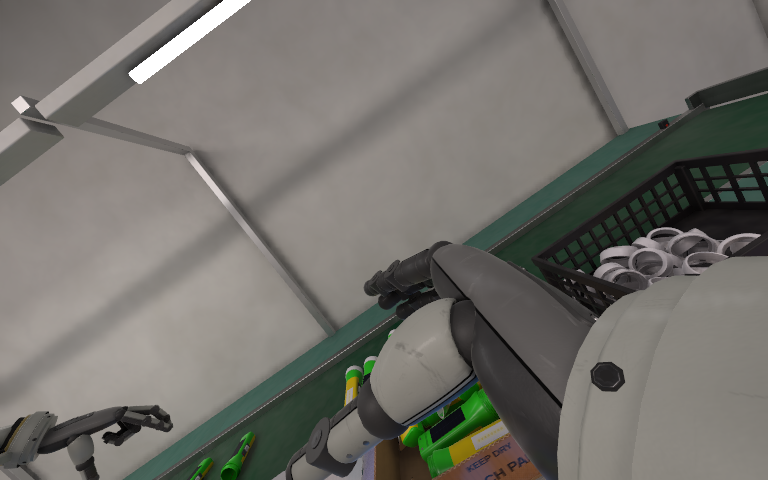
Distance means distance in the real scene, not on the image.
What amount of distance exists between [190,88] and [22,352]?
1431 mm

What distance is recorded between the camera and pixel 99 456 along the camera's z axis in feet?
4.374

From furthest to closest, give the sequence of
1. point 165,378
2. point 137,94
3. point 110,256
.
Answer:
point 165,378
point 110,256
point 137,94

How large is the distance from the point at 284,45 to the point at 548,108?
46.29 inches

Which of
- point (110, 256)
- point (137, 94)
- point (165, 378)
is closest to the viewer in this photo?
point (137, 94)

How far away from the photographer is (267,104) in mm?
1151

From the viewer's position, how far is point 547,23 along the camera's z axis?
3.831 ft

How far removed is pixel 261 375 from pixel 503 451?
130.0 cm

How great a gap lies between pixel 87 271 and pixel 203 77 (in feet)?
3.276

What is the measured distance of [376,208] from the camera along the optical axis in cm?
123.8

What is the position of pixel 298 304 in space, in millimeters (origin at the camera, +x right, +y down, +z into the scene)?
(-404, 305, 1281)

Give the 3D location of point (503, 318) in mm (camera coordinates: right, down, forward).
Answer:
(28, 18, 63)

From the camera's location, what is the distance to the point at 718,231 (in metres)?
0.486

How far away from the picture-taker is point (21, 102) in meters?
0.588

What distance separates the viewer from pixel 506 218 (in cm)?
119.5

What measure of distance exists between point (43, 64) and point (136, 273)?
0.899 meters

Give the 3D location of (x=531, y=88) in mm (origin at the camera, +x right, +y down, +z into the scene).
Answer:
(654, -672, 1202)

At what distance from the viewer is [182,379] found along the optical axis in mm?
1301

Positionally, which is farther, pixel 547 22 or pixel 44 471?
pixel 44 471

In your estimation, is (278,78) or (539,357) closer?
(539,357)

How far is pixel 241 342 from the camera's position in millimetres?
1292

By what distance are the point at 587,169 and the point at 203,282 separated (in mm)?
1736

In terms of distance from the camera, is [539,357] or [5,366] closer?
[539,357]
